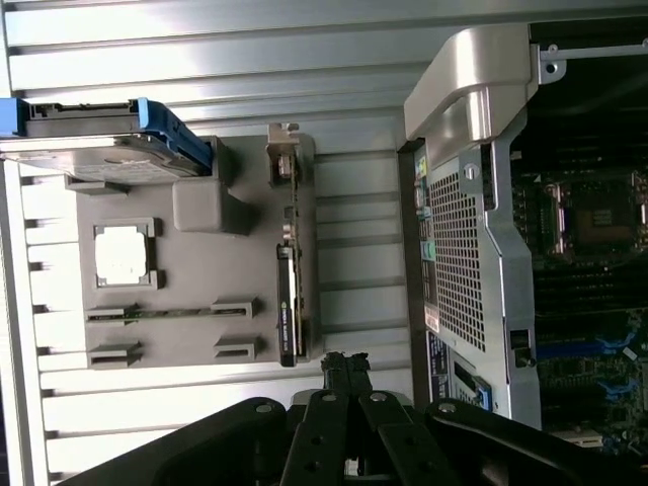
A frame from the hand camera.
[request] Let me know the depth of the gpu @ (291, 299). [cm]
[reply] 29.1
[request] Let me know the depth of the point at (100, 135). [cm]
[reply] 21.5
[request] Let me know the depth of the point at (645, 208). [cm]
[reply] 35.1
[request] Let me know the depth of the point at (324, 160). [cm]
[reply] 37.1
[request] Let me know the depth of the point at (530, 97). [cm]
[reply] 20.6
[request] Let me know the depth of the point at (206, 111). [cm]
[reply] 37.0
